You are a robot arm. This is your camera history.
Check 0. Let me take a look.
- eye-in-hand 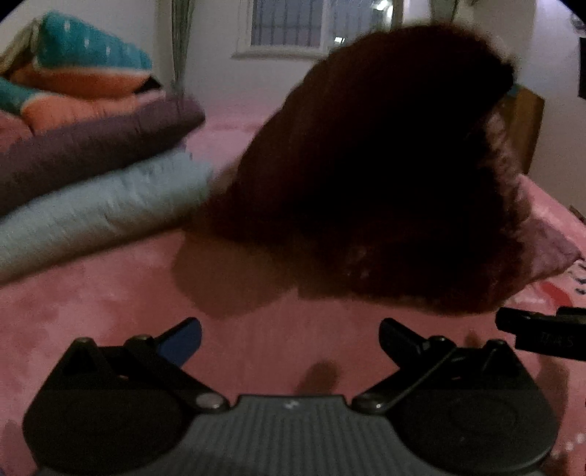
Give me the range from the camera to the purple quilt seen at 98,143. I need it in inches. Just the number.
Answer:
9.3
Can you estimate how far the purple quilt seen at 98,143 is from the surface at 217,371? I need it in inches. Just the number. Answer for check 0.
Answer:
11.3
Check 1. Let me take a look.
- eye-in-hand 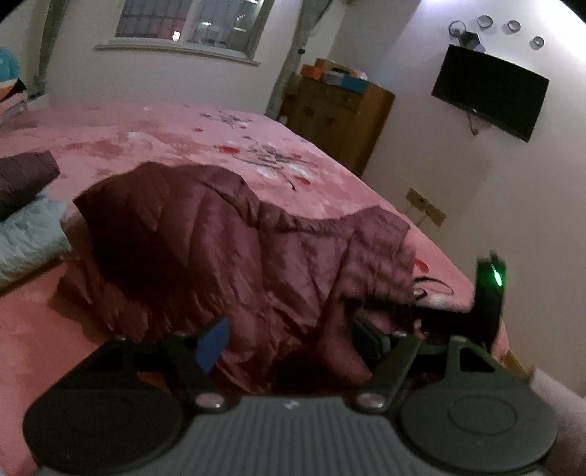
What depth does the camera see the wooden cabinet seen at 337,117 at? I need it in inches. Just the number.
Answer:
70.2
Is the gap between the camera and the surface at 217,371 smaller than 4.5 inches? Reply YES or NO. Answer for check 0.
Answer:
NO.
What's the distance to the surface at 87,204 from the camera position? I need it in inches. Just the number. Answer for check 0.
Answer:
8.8
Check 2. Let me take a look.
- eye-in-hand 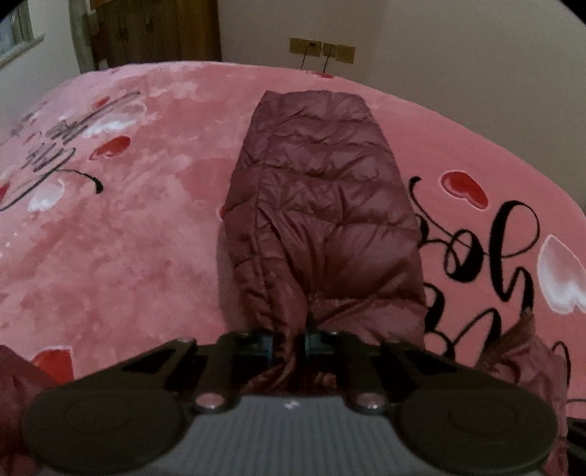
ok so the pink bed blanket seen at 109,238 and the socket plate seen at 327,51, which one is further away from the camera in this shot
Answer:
socket plate
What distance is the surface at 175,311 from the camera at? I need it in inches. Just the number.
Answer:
6.1
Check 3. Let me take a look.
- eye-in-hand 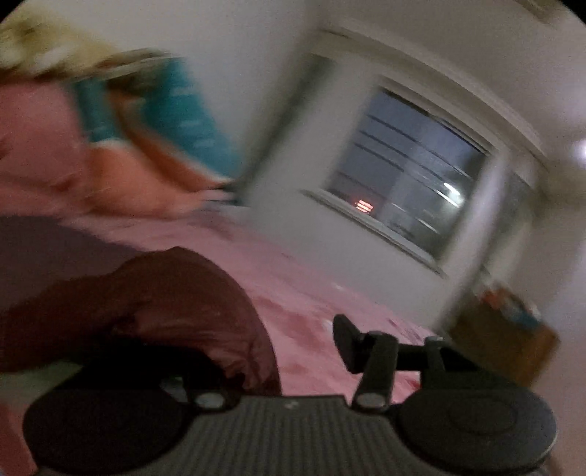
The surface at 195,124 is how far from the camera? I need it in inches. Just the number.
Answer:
24.9
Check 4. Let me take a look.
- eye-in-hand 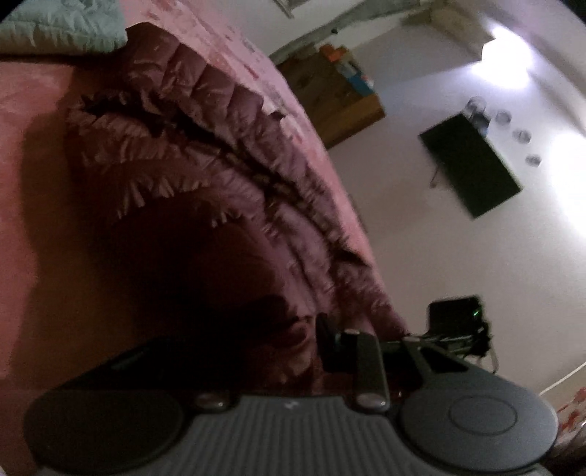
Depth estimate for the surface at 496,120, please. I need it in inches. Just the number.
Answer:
53.2
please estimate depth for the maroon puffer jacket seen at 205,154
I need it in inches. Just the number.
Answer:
9.9
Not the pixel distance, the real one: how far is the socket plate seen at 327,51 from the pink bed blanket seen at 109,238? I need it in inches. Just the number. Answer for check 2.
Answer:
51.0
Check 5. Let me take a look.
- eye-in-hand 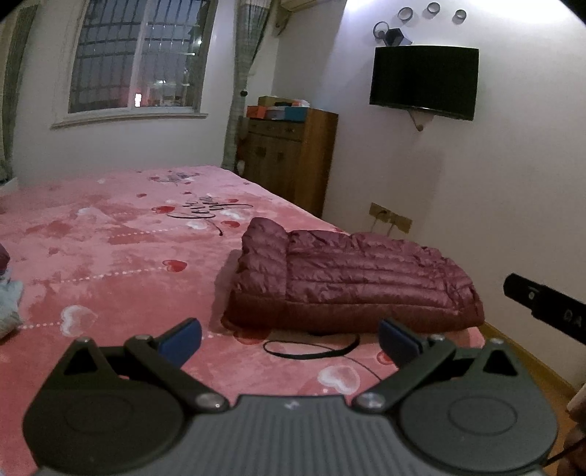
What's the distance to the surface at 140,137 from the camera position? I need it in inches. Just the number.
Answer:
81.4
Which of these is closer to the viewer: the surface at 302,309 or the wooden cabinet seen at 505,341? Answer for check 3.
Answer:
surface at 302,309
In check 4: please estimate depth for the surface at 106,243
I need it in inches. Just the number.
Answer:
5.3
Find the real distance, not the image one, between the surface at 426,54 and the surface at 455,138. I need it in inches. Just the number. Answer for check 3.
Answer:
37.3
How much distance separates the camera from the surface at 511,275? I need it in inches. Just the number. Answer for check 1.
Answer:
44.2
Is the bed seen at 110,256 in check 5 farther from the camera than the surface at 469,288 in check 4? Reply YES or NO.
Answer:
NO.
